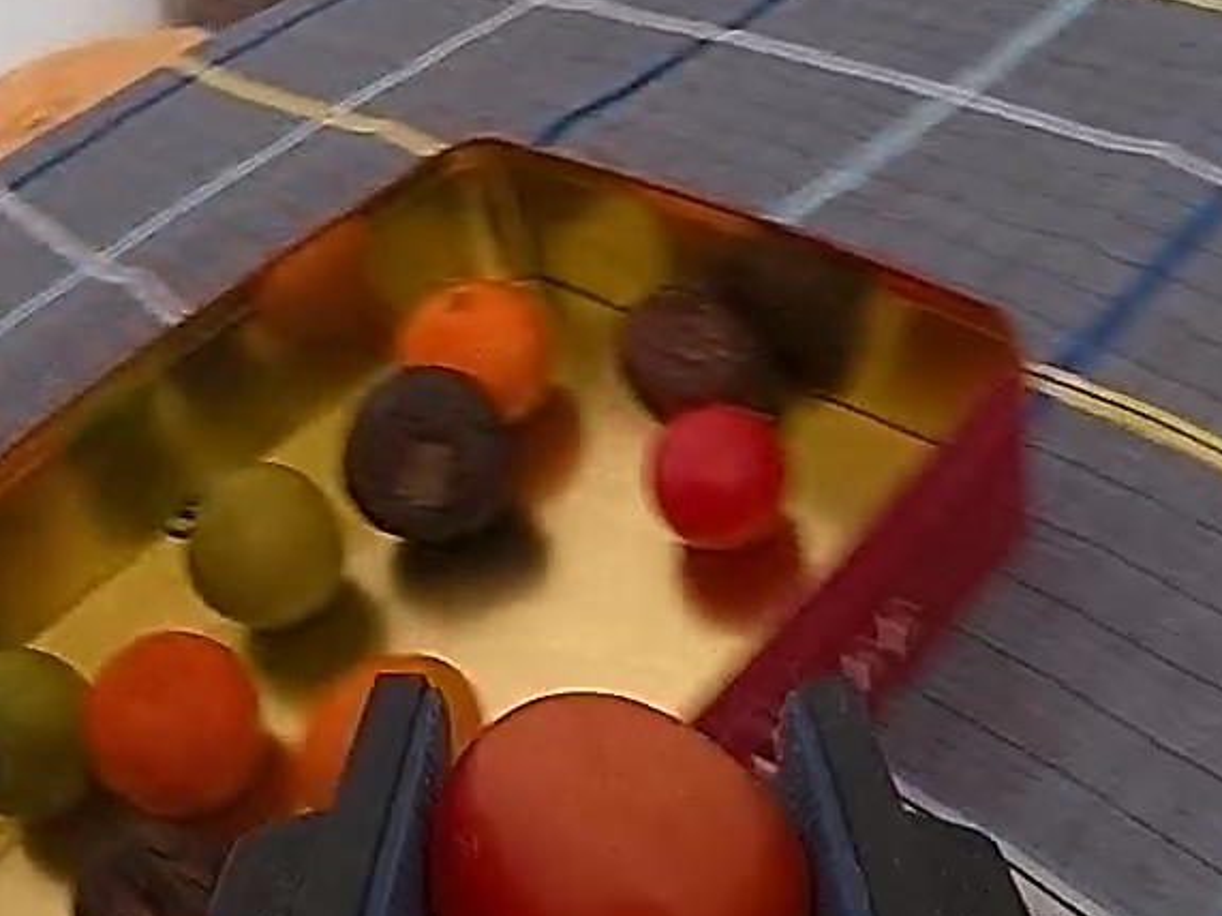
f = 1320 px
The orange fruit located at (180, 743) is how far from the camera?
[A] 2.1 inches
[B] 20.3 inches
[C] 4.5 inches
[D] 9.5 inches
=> [D] 9.5 inches
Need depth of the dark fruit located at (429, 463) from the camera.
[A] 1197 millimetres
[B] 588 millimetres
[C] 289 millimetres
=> [C] 289 millimetres
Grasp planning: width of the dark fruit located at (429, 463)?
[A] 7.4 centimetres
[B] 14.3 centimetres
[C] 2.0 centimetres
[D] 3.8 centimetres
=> [D] 3.8 centimetres
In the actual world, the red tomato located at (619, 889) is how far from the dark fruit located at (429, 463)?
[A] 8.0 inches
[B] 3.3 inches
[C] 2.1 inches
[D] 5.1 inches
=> [A] 8.0 inches
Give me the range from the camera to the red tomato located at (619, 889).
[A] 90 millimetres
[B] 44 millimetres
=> [A] 90 millimetres
